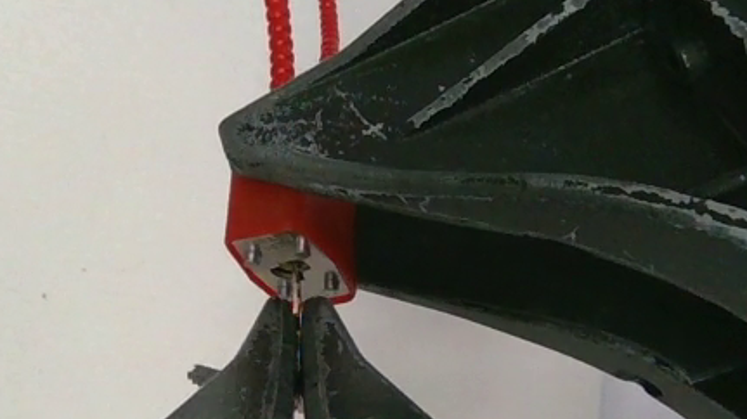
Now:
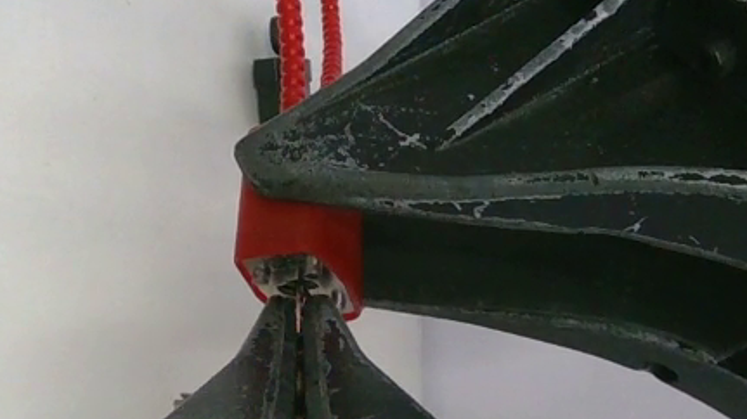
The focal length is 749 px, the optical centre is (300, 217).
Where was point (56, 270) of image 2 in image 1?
[217, 239]
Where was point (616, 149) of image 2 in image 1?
moved
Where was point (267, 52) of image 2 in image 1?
hidden
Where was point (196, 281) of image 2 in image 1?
hidden
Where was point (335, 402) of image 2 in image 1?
on the gripper
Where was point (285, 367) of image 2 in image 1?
on the gripper
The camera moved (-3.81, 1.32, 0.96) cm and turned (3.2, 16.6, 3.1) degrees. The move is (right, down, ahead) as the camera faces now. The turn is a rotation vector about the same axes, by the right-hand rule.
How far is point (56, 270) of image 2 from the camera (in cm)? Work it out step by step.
Same point in image 1: (217, 239)
Lens distortion: small
With the camera's turn undone = (217, 239) rotated by (-3.2, -16.6, -3.1) degrees = (-15, 296)
Parallax in x = -15 - 56 = -71 px
Pixels from centre = -15 - 300 = -315 px
Depth = (focal length * move right - pixels from centre * move ahead) / parallax = (749 * (-3.81) - (-315) * 0.96) / (-71) = (-2853.69 - (-302.4)) / (-71) = -2551.29 / (-71) = 35.9 cm
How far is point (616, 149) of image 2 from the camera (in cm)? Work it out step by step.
Same point in image 1: it moved, so can't triangulate
Depth by eye: about 12.1 cm
